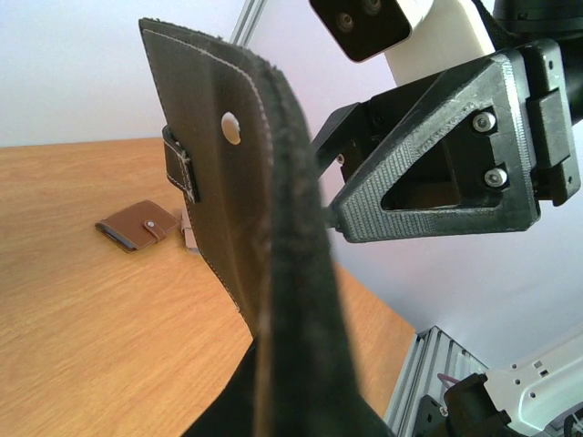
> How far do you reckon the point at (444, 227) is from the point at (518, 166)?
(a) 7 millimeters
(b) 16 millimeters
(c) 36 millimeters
c
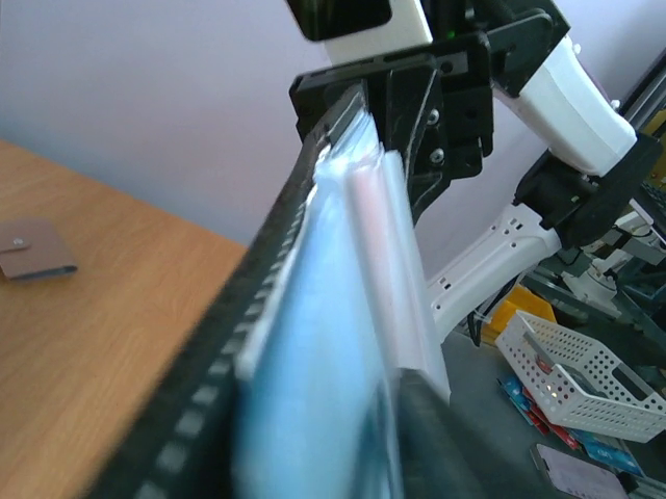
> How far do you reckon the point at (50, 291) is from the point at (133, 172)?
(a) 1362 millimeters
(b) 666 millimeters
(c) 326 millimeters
c
